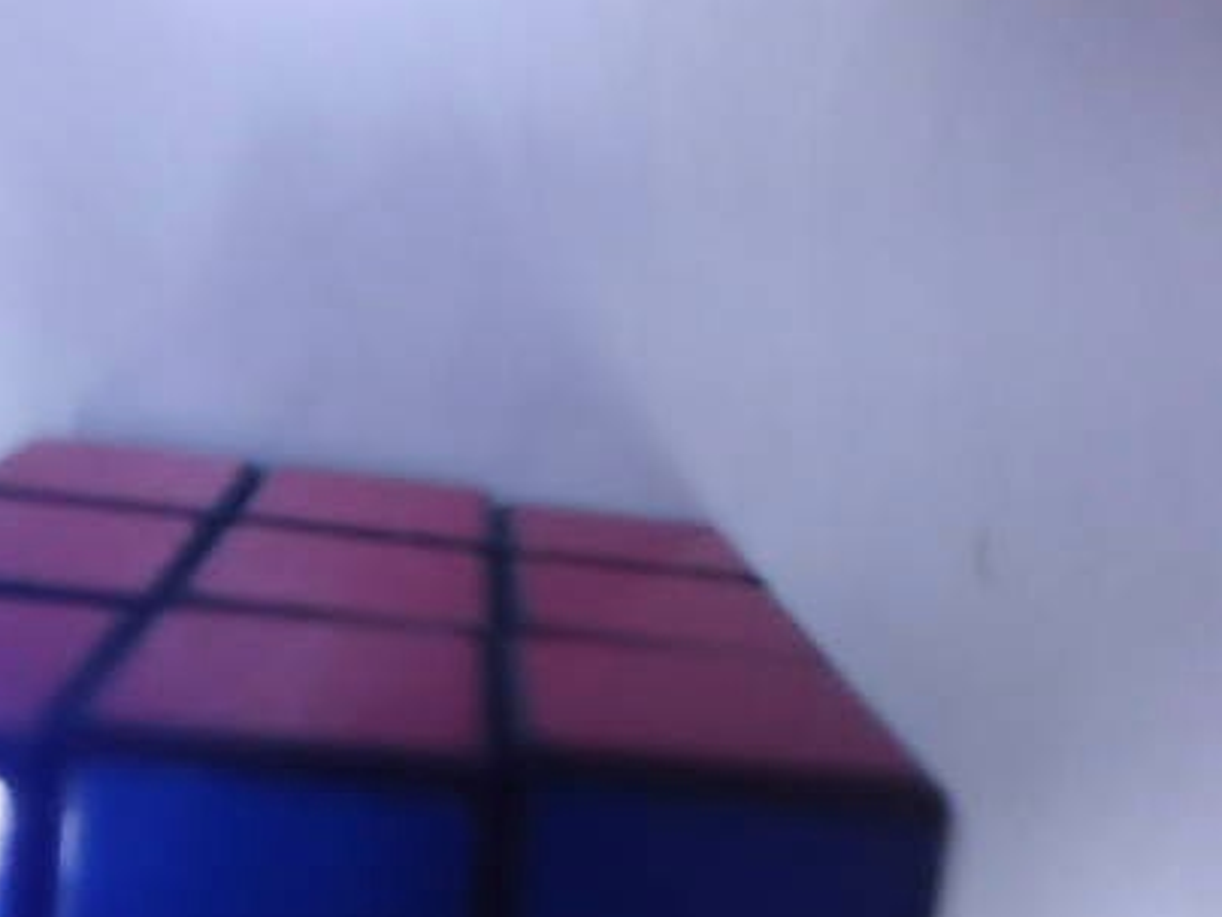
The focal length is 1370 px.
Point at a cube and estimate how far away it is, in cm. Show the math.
Location: (273, 779)
Edge pixels: (63, 871), (470, 905)
Apparent size = √((470 − 63)² + (905 − 871)²) = 408 px
True size ≈ 1.8 cm
Depth = focal length × true size ÷ apparent size = 1370 × 1.8 ÷ 408 = 6.0 cm
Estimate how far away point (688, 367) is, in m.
0.114
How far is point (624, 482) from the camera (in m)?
0.116
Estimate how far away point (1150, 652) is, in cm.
11.5
